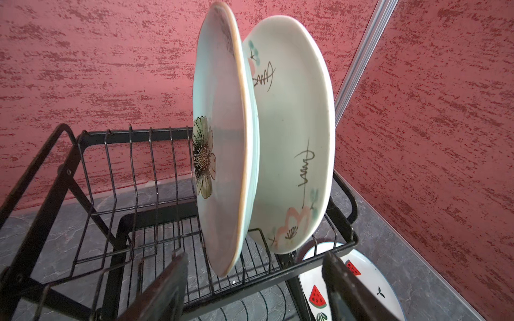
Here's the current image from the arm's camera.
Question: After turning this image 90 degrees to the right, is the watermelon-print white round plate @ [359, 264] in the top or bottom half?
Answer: bottom

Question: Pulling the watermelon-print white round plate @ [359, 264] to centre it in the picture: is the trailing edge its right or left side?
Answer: right

